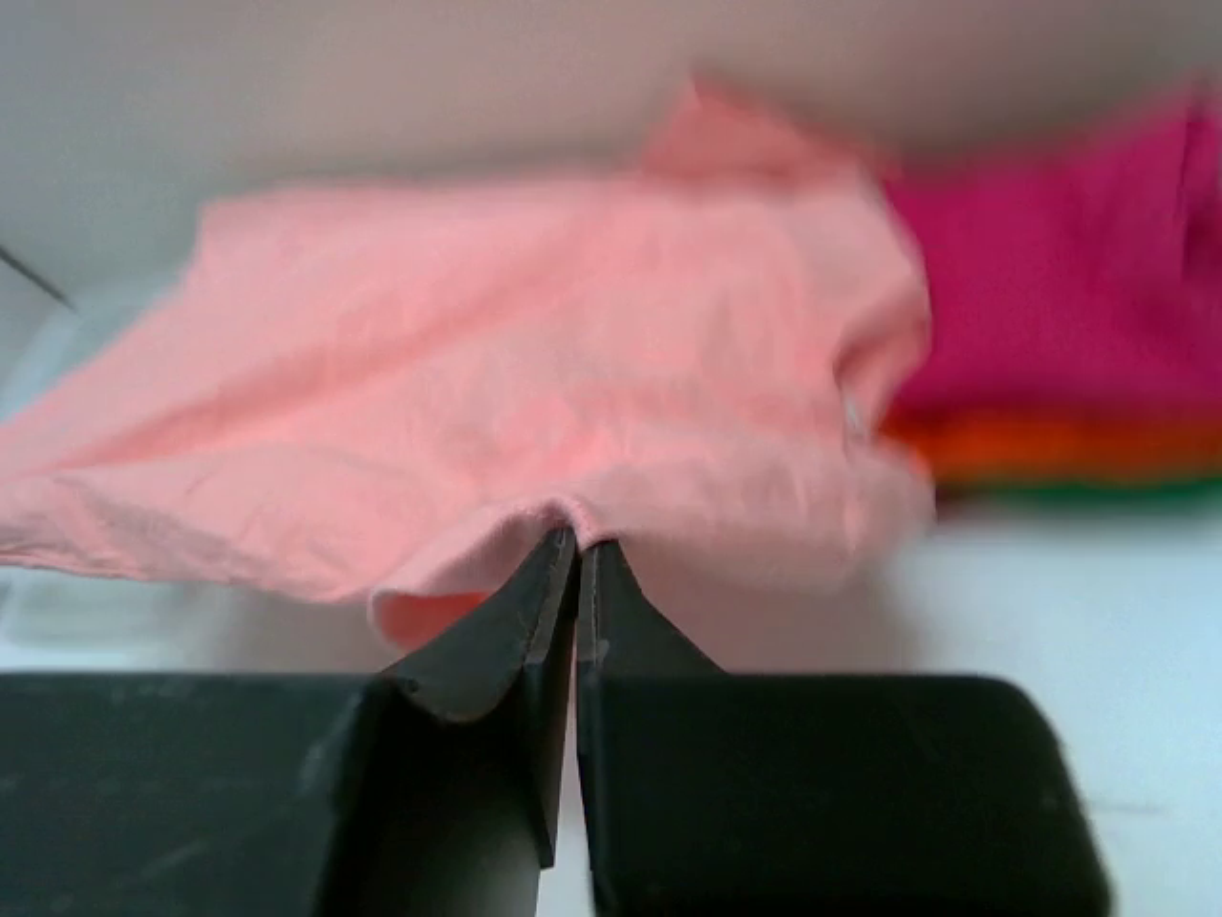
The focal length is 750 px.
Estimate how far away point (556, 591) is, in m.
0.109
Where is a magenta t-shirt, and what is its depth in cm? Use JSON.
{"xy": [1070, 277], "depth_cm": 39.7}
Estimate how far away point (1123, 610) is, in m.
0.419
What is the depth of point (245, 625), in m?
0.644
